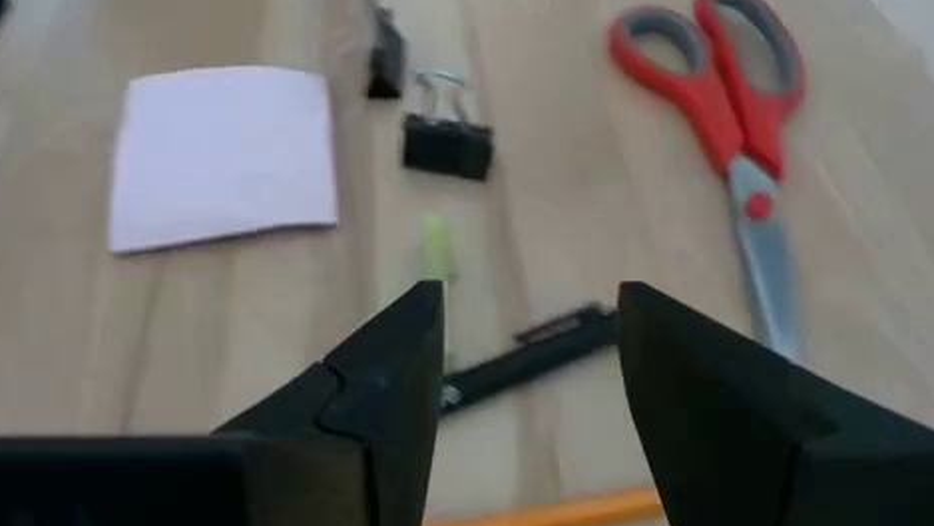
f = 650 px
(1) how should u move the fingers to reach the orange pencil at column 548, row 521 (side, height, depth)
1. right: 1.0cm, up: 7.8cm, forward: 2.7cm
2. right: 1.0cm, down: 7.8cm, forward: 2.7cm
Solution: 2.
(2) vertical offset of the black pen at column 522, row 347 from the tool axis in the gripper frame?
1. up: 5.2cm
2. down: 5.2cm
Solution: 2.
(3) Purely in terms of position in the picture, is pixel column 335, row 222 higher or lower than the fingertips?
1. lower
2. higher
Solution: 2.
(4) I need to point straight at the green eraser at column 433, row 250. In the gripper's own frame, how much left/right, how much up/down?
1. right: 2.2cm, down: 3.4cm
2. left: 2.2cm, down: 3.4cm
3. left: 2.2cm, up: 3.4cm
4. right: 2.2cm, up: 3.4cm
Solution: 2.
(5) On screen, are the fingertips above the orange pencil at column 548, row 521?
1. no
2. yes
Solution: 2.
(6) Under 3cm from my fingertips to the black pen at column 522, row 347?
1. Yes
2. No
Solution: 2.
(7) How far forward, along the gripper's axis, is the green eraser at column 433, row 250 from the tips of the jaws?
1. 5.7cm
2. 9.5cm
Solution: 2.
